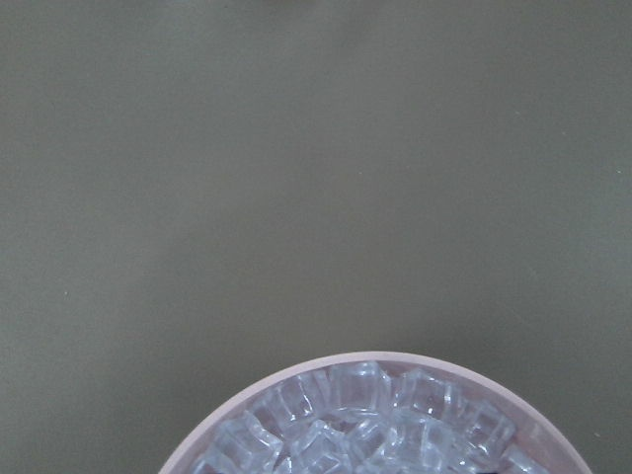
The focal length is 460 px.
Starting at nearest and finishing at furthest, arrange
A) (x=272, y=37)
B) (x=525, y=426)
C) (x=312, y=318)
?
(x=525, y=426), (x=312, y=318), (x=272, y=37)

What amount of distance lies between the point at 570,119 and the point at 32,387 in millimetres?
376

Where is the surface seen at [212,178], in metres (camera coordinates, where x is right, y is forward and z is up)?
(-0.065, 0.290, 0.039)

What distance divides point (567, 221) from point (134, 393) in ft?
0.946

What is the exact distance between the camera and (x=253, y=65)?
30.0cm

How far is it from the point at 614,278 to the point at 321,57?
0.772ft

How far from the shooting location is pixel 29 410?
27.0 centimetres

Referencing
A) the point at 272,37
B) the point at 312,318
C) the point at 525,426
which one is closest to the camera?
the point at 525,426

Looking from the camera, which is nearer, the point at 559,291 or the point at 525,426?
the point at 525,426

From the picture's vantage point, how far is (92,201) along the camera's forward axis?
286 mm

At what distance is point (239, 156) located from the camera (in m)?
0.292

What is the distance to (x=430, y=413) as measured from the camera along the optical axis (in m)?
0.210

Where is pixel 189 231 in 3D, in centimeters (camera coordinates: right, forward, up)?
(-7.9, 28.6, 0.5)

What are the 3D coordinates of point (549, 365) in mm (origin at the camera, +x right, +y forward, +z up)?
(143, 282, -78)

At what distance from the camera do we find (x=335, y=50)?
303 millimetres

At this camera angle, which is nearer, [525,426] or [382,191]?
[525,426]

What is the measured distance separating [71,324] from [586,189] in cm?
33.3

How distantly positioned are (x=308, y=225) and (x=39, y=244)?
16.6 centimetres

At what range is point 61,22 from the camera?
30.0 centimetres

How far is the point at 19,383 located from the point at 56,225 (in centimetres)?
9.7

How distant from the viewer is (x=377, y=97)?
299 mm

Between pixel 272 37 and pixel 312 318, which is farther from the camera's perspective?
pixel 272 37

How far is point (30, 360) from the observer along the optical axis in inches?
10.78
